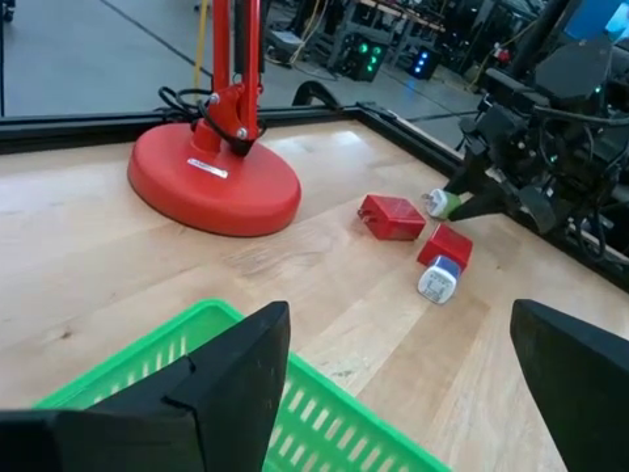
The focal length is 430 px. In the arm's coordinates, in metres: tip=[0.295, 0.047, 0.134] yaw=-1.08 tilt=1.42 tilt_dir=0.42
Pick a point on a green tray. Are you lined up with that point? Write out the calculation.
Green tray: pixel (332, 437)
Where the gripper would land if lowered vertically: below the image
Gap right in the image ≈ 0.021 m
Gap up in the image ≈ 0.032 m
Image right, in the arm's axes = (cos(yaw), sin(yaw)) = (cos(-1.08), sin(-1.08)) = (0.471, -0.882)
Image up, in the arm's axes = (-sin(yaw), cos(yaw)) = (0.882, 0.471)
Move = gap right × image right + gap up × image up = 0.021 × (0.471, -0.882) + 0.032 × (0.882, 0.471) = (0.038, -0.003) m
Goal = tip + move = (0.295, 0.047) + (0.038, -0.003) = (0.333, 0.044) m
Distance to move = √(0.038² + (-0.003)²) = 0.038 m
Lined up (within 0.02 m)? 0.038 ≥ 0.02, so no
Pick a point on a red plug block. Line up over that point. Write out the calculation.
Red plug block: pixel (389, 215)
Where the gripper would land if lowered vertically: below the image
Gap right in the image ≈ 0.068 m
Gap up in the image ≈ 0.295 m
Image right, in the arm's axes = (cos(yaw), sin(yaw)) = (cos(-1.08), sin(-1.08)) = (0.471, -0.882)
Image up, in the arm's axes = (-sin(yaw), cos(yaw)) = (0.882, 0.471)
Move = gap right × image right + gap up × image up = 0.068 × (0.471, -0.882) + 0.295 × (0.882, 0.471) = (0.292, 0.079) m
Goal = tip + move = (0.295, 0.047) + (0.292, 0.079) = (0.587, 0.126) m
Distance to move = √(0.292² + 0.079²) = 0.302 m
Lined up to begin with (within 0.02 m)? 0.302 ≥ 0.02, so no
